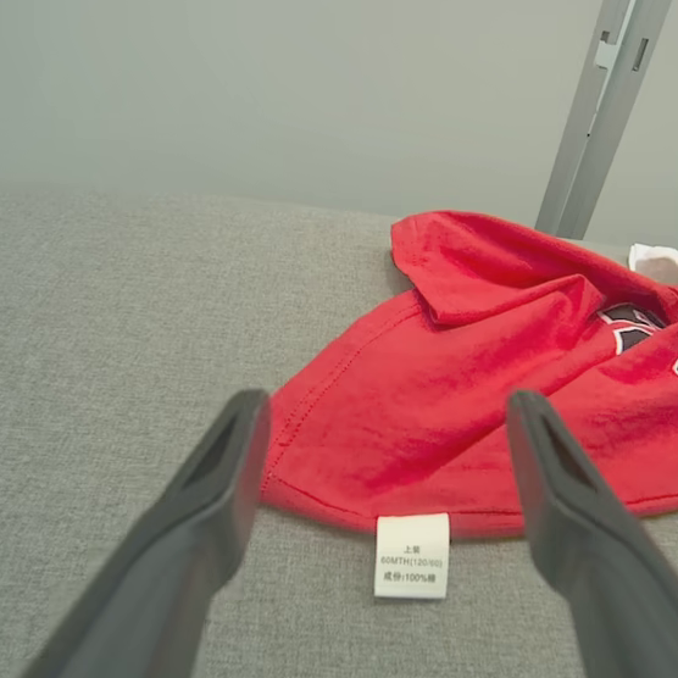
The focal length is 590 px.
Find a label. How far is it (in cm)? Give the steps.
Pixel: (411, 555)
Opposite edges: (410, 598), (413, 515)
Apparent size = √((413 − 410)² + (598 − 515)²) = 83 px
Physical size ≈ 2.8 cm
Depth = focal length × physical size / apparent size = 590 × 2.8 / 83 = 19.9 cm
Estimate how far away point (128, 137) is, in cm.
73.0
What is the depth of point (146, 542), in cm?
7.3
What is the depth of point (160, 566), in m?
0.071
